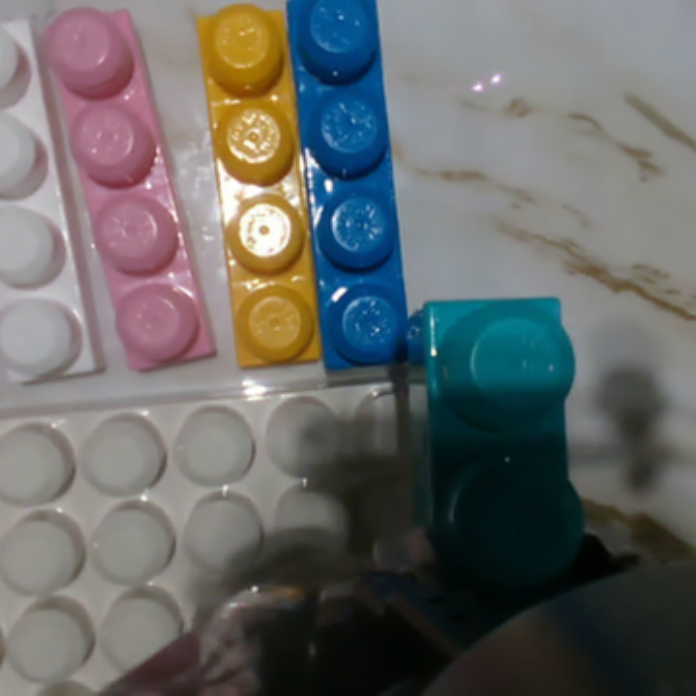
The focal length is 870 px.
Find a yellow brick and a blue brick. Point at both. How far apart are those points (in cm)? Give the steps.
Yellow brick: at (242, 35), depth ≈ 29.9 cm
Blue brick: at (366, 190), depth ≈ 29.1 cm
Offset in the image plane ≈ 6.8 cm
Depth offset = 29.9 - 29.1 = 0.8 cm
Distance = √(offset in the image plane² + depth offset²) = √(6.8² + 0.8²) = 6.8 cm
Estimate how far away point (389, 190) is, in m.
0.30
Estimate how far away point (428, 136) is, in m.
0.34
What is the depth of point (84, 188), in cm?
31.0
